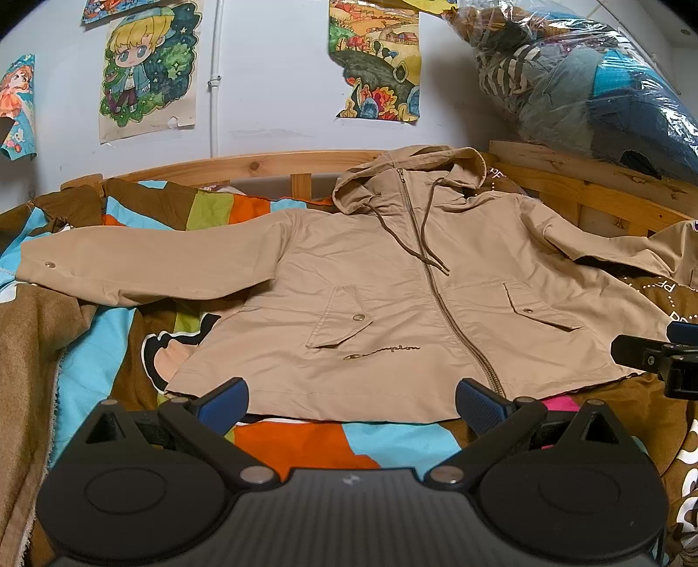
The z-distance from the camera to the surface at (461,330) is 38.7 centimetres.
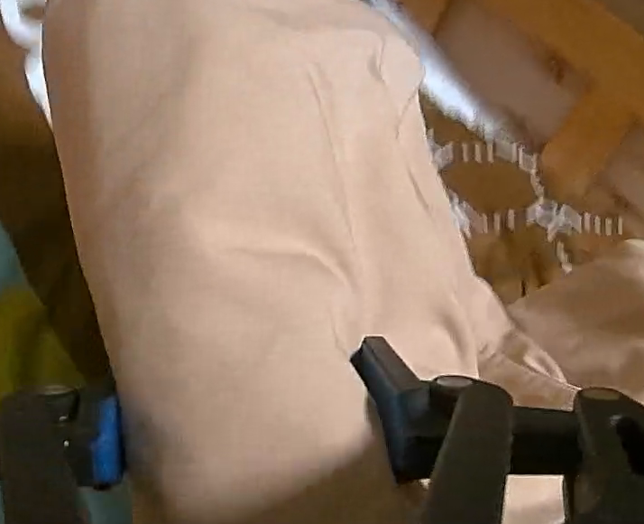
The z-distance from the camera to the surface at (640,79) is 46.3 centimetres.
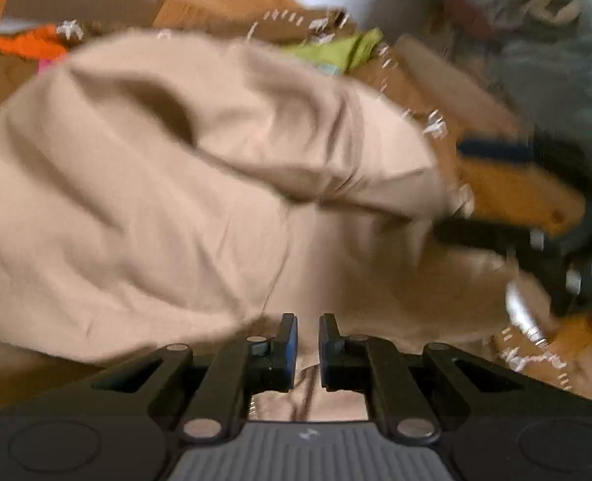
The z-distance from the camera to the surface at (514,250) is 15.0 centimetres.
